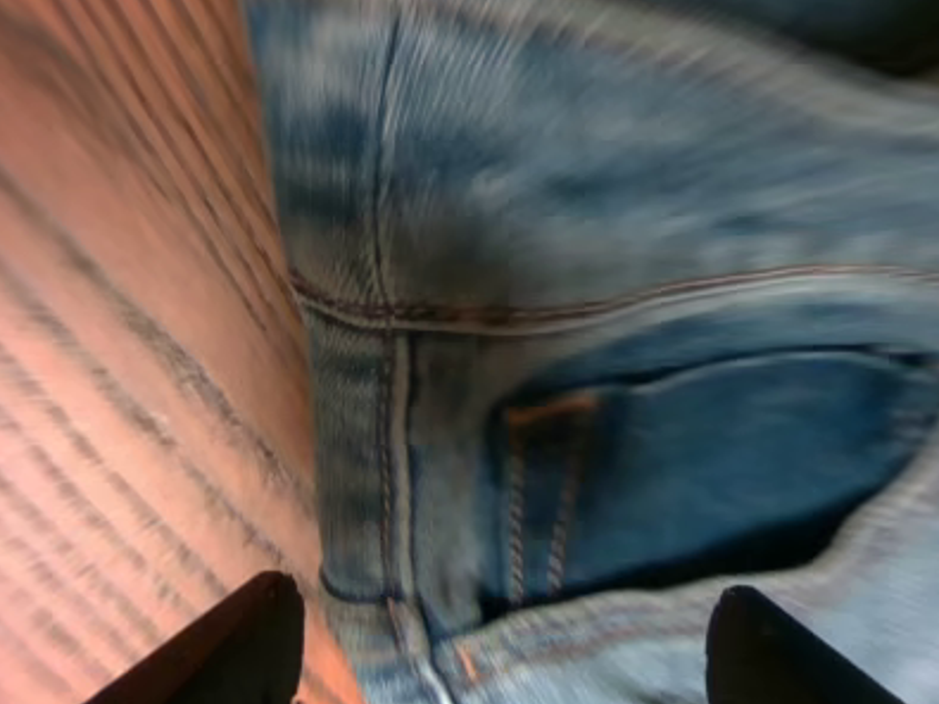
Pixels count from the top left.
<question>Which side of the frame, right or left, holds the pocket?</question>
<answer>Right.</answer>
<question>The pocket gets reached by a sideways scan starting at the image centre if the scan goes which way, left or right?</question>
<answer>Right.</answer>
